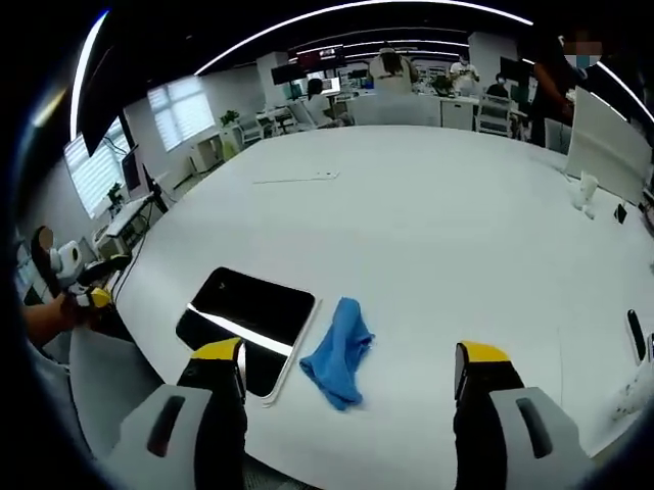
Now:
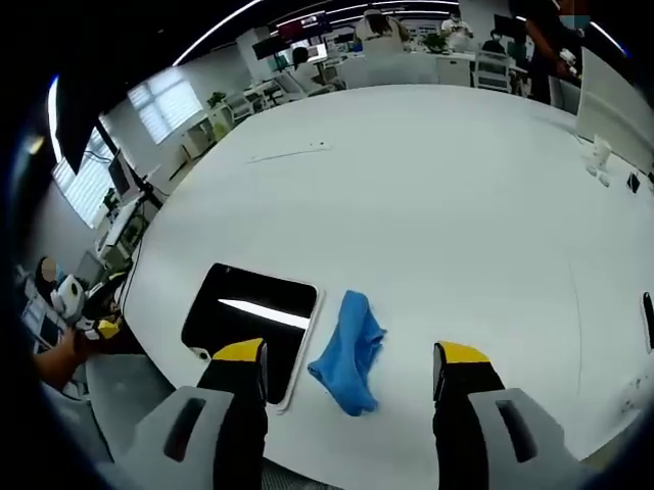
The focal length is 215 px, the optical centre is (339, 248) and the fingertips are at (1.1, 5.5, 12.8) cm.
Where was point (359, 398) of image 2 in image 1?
[347, 392]
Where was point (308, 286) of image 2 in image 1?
[306, 293]
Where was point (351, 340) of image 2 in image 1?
[342, 340]
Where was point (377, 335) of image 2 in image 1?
[365, 337]
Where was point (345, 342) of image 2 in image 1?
[337, 342]
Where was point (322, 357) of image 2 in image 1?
[315, 353]
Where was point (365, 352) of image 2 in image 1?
[354, 352]
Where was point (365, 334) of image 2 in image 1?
[355, 336]
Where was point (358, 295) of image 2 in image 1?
[352, 301]
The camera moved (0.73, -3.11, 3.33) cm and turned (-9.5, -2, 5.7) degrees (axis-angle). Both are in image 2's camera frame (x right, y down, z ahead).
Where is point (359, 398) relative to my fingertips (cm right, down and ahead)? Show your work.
In image 1: (347, 392)
Lens distortion: too large to triangulate
Depth: about 15.9 cm
Right of the camera: about 1.8 cm
Down from the camera: about 13.6 cm
Offset = (right, down, depth) - fingertips = (1.8, 13.6, 15.9) - (1.1, 5.5, 12.8) = (0.7, 8.1, 3.1) cm
If I closed now, would that point be between the fingertips? no
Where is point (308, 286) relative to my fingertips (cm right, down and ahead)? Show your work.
In image 1: (306, 293)
Lens distortion: small
Without the rotation = (306, 293) rotated by (9.5, 2, -5.7) degrees = (317, 259)
Parallax in y = 259 - 286 = -27 px
Pixels from centre = 259 - 248 = 11 px
Depth = (focal length * move down - pixels from centre * move ahead) / parallax = (215 * (-3.11) - 11 * 3.33) / (-27) = (-668.65 - 36.63) / (-27) = -705.28 / (-27) = 26.1 cm
Right of the camera = (x - centre x) * depth / focal length = (308 - 339) * 26.1 / 215 = -3.8 cm
Down from the camera = (y - centre y) * depth / focal length = (286 - 248) * 26.1 / 215 = 4.6 cm
Offset = (right, down, depth) - fingertips = (-3.8, 4.6, 26.1) - (1.1, 5.5, 12.8) = (-4.9, -0.9, 13.3) cm
If I closed now, would that point be between the fingertips? no
